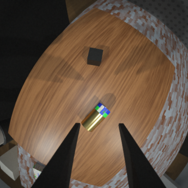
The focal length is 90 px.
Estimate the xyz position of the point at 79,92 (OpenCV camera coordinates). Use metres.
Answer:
(-0.035, -0.003, 0.203)

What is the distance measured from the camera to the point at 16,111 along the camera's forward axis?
189 millimetres

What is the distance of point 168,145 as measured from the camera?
0.221 meters

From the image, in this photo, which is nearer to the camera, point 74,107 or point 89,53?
point 89,53

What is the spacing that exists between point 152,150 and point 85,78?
331 millimetres

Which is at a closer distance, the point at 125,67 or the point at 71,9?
the point at 125,67

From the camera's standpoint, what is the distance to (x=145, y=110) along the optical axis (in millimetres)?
213

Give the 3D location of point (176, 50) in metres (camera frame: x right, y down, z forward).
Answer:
(0.383, -0.209, 0.239)

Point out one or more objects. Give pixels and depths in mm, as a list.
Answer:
- battery (95, 117): 171 mm
- block (95, 56): 177 mm

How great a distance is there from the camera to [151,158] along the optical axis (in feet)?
0.703

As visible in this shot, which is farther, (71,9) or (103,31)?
(71,9)

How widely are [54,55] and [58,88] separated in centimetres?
9.2

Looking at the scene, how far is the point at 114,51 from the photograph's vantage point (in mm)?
212

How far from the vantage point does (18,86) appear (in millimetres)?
445

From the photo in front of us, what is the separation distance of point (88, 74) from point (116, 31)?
0.170 metres

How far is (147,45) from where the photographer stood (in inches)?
8.73

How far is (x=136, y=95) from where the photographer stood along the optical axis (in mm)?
213

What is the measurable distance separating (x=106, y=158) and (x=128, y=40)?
0.357 m
